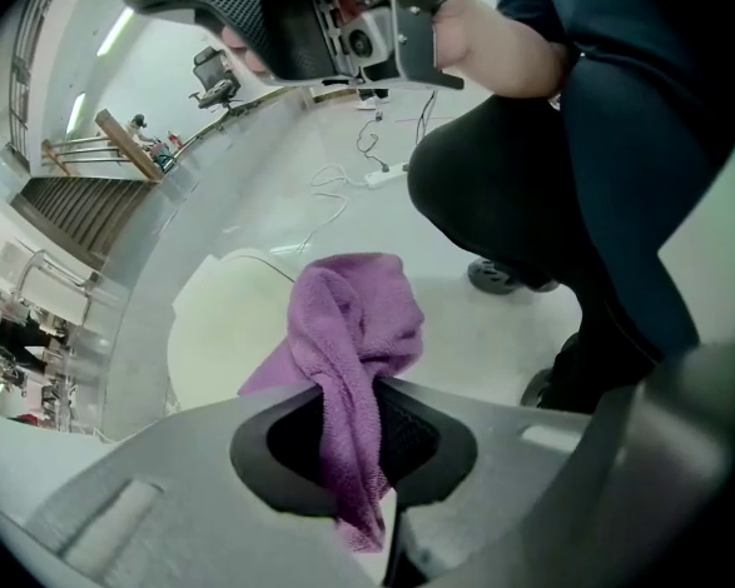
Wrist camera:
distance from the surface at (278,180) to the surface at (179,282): 81.0 cm.
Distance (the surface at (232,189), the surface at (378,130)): 106.2 cm.
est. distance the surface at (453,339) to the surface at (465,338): 3.2 cm.
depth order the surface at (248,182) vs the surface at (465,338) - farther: The surface at (248,182).
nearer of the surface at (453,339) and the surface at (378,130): The surface at (453,339).
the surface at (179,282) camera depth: 66.9 cm.
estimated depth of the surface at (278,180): 98.0 cm.
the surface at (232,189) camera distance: 92.9 cm.
